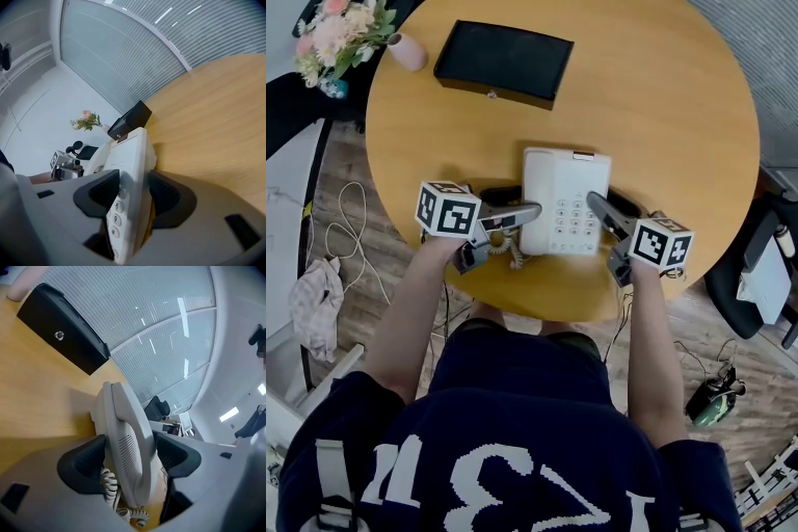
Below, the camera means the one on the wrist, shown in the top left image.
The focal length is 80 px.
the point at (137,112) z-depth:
303 mm
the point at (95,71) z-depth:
817 mm
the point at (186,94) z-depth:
228 mm
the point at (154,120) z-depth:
285 mm
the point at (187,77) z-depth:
335 mm
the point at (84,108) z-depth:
1139 mm
